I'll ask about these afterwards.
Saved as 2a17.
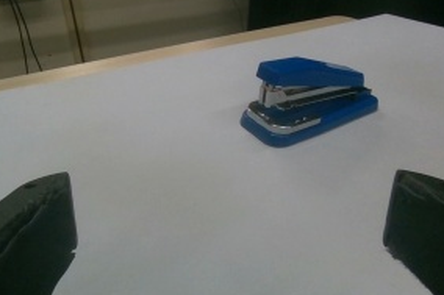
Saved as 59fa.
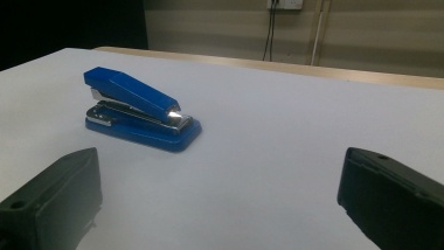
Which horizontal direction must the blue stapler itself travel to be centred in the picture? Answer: right
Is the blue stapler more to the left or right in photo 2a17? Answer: right
